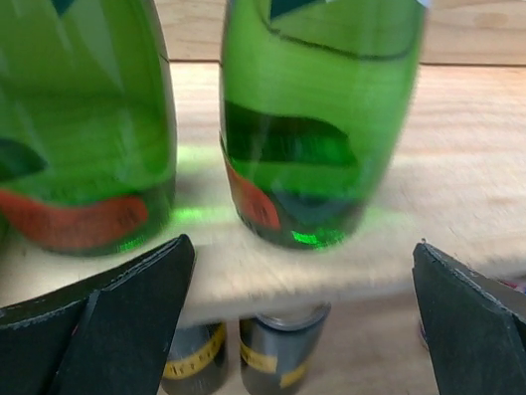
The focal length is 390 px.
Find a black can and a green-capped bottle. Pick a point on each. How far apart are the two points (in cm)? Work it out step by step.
Black can: pixel (279, 342), depth ≈ 22.9 cm
Green-capped bottle: pixel (323, 37), depth ≈ 10.3 cm
Gap in the image plane ≈ 12.8 cm
Depth gap = 22.9 − 10.3 = 12.6 cm
Total distance = √(gap in the image plane² + depth gap²) = √(12.8² + 12.6²) = 18.0 cm
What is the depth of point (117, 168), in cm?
12.4
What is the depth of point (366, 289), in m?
0.165
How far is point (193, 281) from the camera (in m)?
0.148
